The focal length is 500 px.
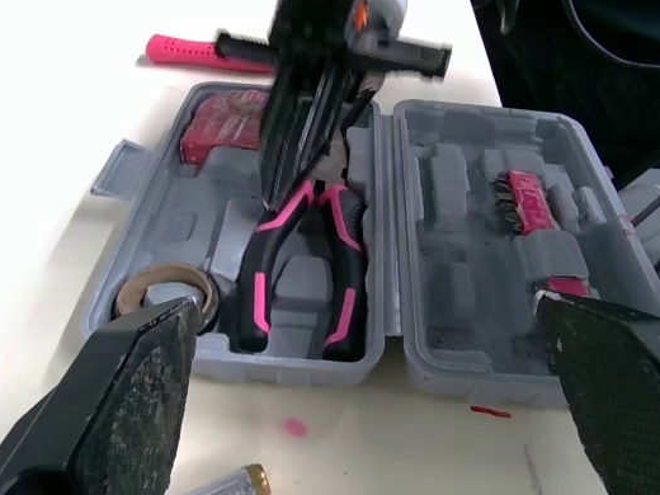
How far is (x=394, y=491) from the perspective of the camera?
0.17m

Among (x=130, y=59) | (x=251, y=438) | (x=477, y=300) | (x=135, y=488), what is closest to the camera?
(x=135, y=488)

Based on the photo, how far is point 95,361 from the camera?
0.07 m

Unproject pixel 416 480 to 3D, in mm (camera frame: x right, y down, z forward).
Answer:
(31, 83, 175)

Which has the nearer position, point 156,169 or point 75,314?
point 75,314

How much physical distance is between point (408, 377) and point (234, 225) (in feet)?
0.34

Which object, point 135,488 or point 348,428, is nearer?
point 135,488

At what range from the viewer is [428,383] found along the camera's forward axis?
7.48 inches

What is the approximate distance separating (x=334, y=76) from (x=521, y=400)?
161 mm

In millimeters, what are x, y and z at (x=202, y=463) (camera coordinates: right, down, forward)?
(-45, 77, 173)

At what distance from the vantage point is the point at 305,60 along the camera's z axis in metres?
0.23

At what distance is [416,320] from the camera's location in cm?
20.1

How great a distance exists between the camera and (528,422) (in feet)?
0.63

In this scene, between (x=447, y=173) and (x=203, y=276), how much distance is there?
0.476 feet

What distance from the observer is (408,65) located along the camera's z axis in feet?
0.75

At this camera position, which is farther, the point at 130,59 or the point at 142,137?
the point at 130,59

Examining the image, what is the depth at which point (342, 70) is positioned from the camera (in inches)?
9.16

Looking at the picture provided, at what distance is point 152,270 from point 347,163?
120mm

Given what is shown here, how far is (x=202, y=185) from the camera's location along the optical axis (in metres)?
0.26

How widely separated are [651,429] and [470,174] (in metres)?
0.23

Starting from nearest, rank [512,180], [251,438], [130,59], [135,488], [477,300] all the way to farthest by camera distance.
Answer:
[135,488], [251,438], [477,300], [512,180], [130,59]

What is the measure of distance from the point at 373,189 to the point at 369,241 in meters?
0.04

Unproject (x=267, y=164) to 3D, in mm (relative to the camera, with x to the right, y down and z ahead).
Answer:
(-28, -38, 229)
